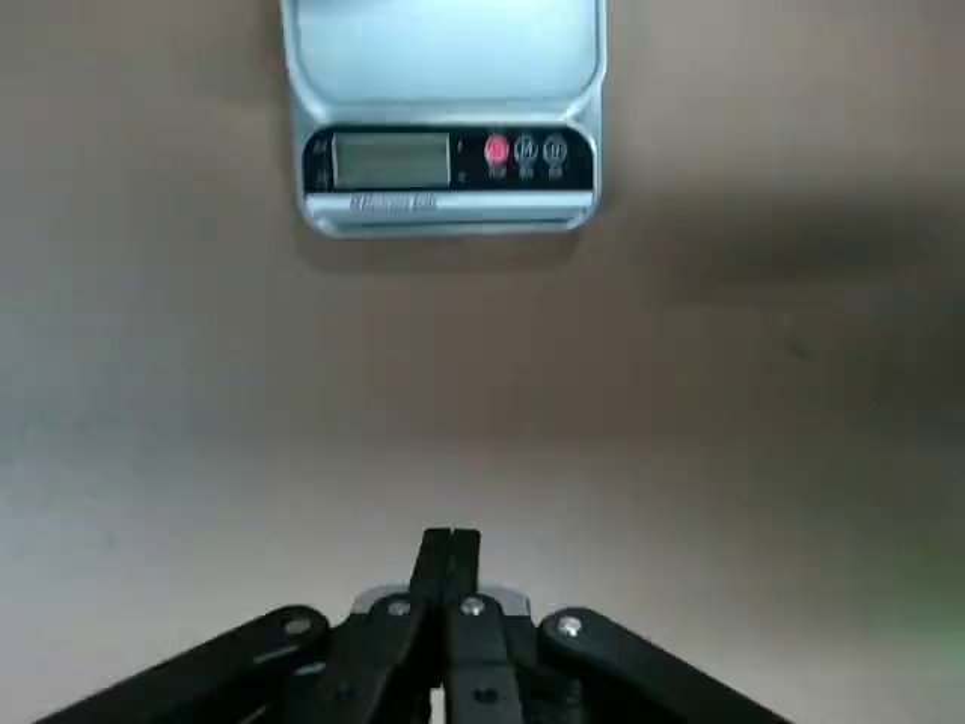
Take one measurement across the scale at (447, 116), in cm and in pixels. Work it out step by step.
Actual size ~ 15.0 cm
Edges: (293, 118), (602, 118)
Size in the image = 602 - 293 = 309 px
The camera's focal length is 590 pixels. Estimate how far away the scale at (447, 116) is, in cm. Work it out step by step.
Distance = focal length * actual size / size in the image = 590 * 15.0 / 309 = 28.6 cm
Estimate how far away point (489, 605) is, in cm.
10.8
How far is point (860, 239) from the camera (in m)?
0.341
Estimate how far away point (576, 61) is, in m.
0.270
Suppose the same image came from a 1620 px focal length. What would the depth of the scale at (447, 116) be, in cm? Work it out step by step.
Distance = focal length * actual size / size in the image = 1620 * 15.0 / 309 = 78.6 cm
